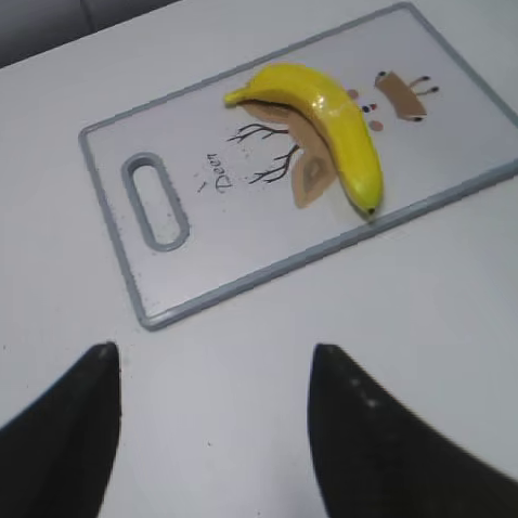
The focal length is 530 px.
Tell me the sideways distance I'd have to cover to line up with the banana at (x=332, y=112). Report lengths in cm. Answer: right 10.4 centimetres
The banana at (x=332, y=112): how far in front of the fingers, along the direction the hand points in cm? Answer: roughly 36.3 centimetres
